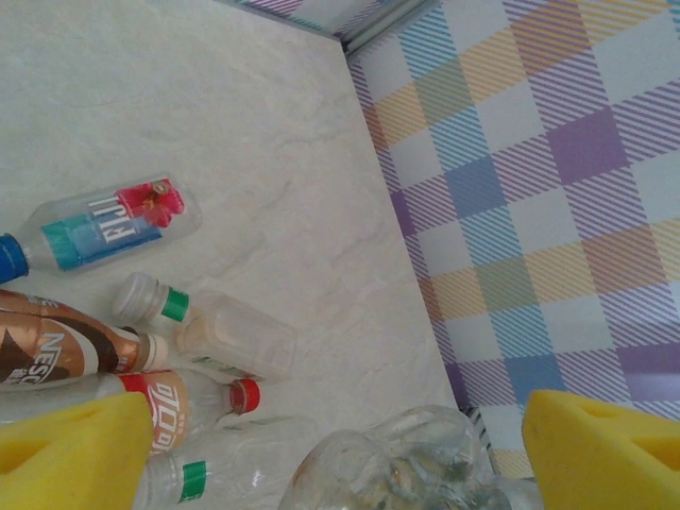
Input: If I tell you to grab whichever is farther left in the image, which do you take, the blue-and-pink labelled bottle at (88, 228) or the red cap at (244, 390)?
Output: The blue-and-pink labelled bottle.
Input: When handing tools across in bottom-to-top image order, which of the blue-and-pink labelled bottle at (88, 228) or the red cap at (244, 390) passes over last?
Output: The blue-and-pink labelled bottle.
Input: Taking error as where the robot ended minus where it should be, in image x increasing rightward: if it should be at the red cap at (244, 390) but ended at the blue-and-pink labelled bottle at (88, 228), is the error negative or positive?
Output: Negative.
